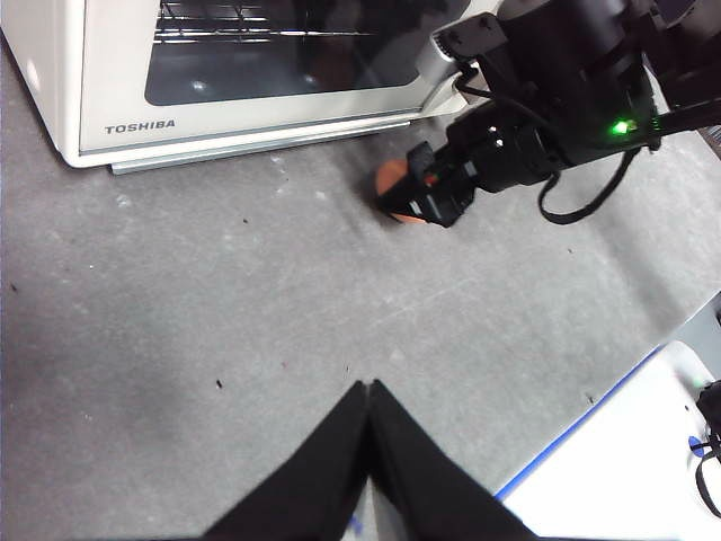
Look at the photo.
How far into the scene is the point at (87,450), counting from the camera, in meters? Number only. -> 0.266
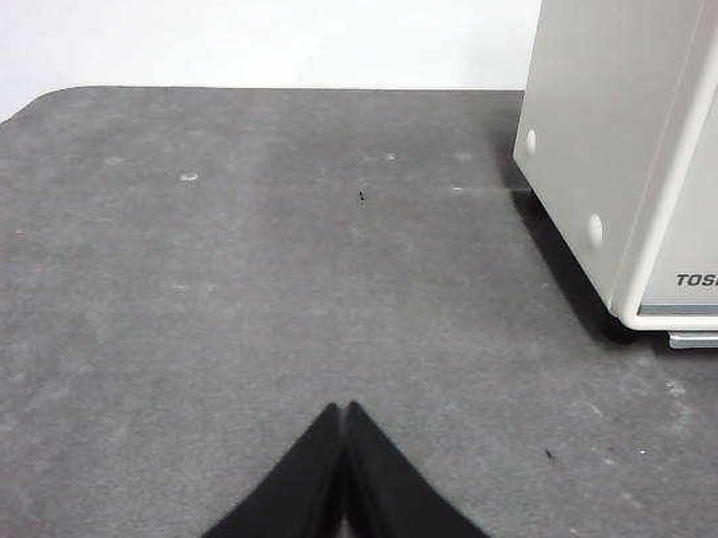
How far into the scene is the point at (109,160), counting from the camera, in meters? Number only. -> 0.526
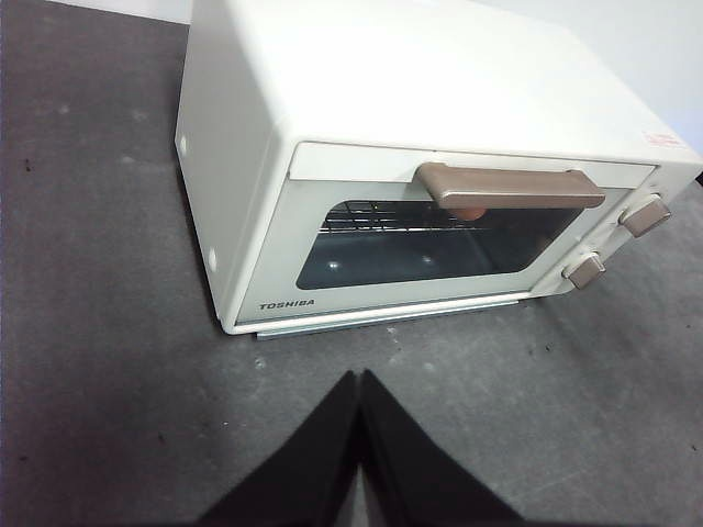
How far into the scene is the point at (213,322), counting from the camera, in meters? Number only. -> 0.384
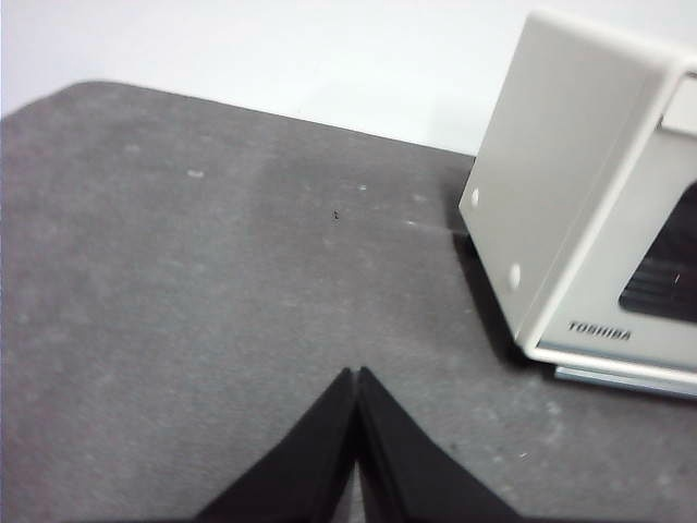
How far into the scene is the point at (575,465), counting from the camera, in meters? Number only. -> 0.283
